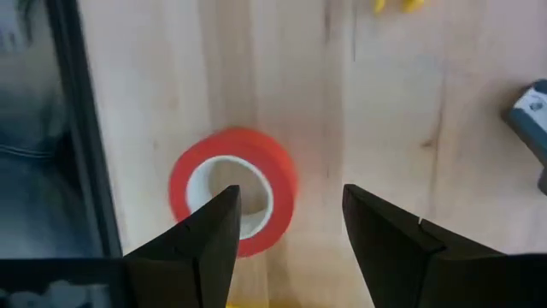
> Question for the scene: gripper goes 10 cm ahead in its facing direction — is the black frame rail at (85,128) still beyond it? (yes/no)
No
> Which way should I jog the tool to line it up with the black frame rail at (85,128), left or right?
The answer is left.
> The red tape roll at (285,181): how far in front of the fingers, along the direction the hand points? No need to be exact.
Roughly 2 cm ahead of the tips.
